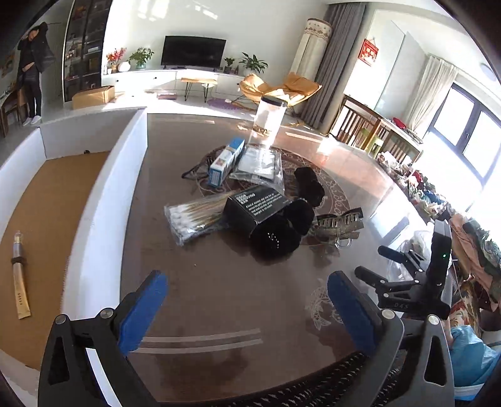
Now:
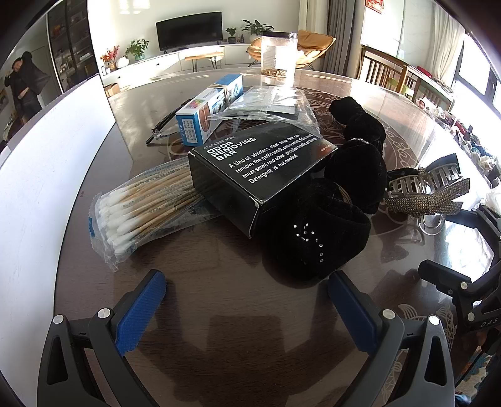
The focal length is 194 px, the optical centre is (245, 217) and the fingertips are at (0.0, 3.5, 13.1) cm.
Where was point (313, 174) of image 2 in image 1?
[278, 213]
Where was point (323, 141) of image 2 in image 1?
[284, 198]
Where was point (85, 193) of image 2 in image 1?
[140, 199]
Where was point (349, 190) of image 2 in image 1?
[293, 222]
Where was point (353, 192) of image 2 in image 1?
[295, 223]
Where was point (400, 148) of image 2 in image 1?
[338, 200]
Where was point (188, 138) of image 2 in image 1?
[212, 181]
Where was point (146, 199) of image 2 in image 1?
[199, 213]
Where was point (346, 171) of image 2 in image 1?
[294, 215]
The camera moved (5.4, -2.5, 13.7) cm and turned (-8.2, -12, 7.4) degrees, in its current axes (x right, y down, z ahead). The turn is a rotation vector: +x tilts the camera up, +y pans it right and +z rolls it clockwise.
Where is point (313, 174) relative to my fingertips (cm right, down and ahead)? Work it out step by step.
Same point in image 1: (278, 213)
Lens distortion: small
With the camera's turn undone = (278, 213) rotated by (8.2, 12, -7.4) degrees = (320, 176)
Disparity in x = 320 - 313 = 7 px, too small to triangulate
Depth by eye ≈ 11.4 cm
Right of the camera ≈ 4.3 cm
Down from the camera ≈ -2.7 cm
From the fingertips = (right, down, depth) - fingertips = (4.3, -2.7, 11.4) - (0.0, 3.5, 13.1) = (4.3, -6.2, -1.7) cm
If I closed now, would that point be between the fingertips? no
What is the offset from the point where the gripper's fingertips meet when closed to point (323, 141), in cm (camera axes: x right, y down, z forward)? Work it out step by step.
Same point in image 1: (284, 198)
Lens distortion: too large to triangulate
Depth by eye ≈ 12.6 cm
Right of the camera ≈ 5.7 cm
Down from the camera ≈ -5.5 cm
From the fingertips = (right, down, depth) - fingertips = (5.7, -5.5, 12.6) - (0.0, 3.5, 13.1) = (5.7, -9.0, -0.5) cm
If I closed now, would that point be between the fingertips? no
